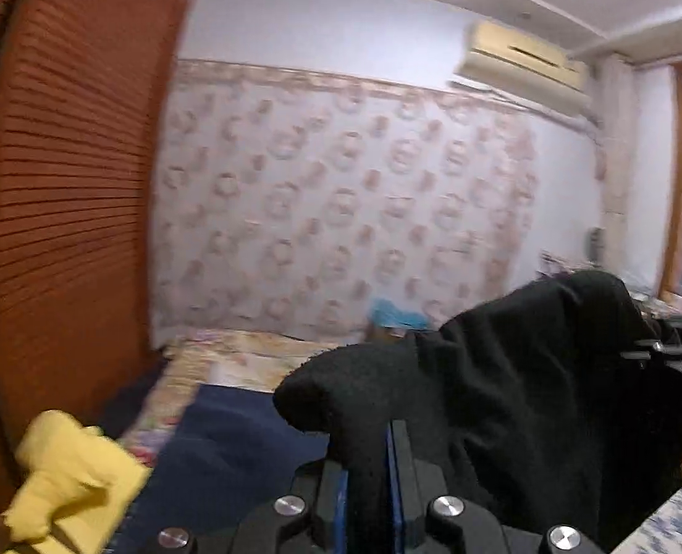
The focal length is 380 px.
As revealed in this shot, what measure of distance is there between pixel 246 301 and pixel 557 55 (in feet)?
7.942

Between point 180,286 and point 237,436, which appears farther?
point 180,286

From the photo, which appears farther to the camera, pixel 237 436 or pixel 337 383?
pixel 237 436

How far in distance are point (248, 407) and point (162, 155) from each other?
1.931 m

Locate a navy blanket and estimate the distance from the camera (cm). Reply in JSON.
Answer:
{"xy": [226, 449], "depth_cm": 28.0}

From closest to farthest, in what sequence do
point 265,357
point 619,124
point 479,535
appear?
point 479,535, point 265,357, point 619,124

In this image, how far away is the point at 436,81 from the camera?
1.946m

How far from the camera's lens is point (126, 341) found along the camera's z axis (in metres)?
0.971

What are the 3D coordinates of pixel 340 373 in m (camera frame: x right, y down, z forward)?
(0.000, 0.032, 0.123)

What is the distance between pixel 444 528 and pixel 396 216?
81.89 inches

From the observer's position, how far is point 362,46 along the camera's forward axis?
187.7 cm

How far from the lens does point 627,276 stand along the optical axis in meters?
1.759

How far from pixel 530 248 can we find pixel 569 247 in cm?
32.4

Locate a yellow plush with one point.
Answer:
[47, 535]

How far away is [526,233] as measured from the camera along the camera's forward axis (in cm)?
217.3

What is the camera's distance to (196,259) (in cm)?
199.3

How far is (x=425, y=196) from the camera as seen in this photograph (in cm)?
207.7

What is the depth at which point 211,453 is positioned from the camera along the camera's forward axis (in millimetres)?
273

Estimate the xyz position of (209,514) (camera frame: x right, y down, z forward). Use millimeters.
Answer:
(-96, 159, 214)

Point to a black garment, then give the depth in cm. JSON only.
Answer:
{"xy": [529, 381], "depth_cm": 16.4}
